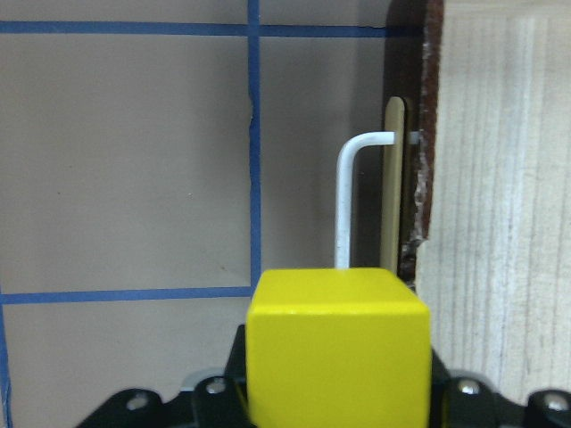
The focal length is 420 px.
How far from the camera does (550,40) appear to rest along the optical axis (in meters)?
0.268

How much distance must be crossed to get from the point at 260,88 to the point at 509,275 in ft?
0.830

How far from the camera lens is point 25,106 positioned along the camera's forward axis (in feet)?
1.183

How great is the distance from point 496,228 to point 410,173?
4.18 inches

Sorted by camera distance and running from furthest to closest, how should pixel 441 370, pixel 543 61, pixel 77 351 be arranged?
pixel 77 351 > pixel 543 61 > pixel 441 370

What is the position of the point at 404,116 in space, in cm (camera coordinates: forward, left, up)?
(23.0, -6.2, 5.4)

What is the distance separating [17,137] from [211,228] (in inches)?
7.29

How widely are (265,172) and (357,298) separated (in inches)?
10.69

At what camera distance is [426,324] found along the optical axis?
119 mm

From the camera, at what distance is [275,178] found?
388mm

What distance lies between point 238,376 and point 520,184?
0.803 ft

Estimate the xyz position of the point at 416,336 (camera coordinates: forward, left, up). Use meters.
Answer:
(0.119, -0.035, -0.035)

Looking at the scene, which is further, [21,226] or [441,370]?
[21,226]

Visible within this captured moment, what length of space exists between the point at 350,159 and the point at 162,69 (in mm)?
216

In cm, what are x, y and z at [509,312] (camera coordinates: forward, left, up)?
(29.5, -15.4, -7.0)

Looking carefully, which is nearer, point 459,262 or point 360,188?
point 459,262

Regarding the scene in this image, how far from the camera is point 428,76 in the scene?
0.201 meters

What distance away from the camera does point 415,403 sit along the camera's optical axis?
12.1 centimetres

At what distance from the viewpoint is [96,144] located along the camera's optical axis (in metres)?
0.370

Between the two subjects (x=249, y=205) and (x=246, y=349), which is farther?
(x=249, y=205)

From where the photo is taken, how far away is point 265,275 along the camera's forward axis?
158 mm

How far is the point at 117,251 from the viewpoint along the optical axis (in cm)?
38.6

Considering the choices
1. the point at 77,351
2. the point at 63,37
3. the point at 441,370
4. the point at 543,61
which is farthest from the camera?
the point at 77,351
